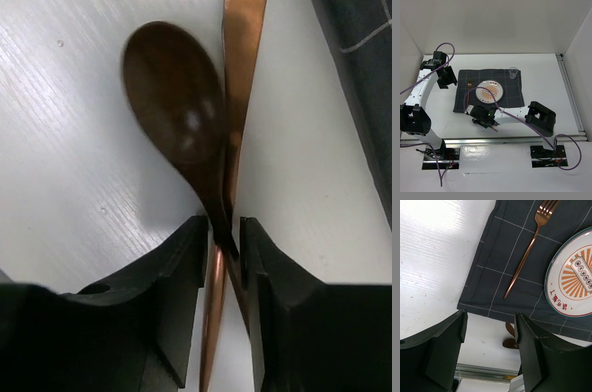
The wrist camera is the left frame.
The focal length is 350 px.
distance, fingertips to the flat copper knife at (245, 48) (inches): 2.8
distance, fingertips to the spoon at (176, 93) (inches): 2.3
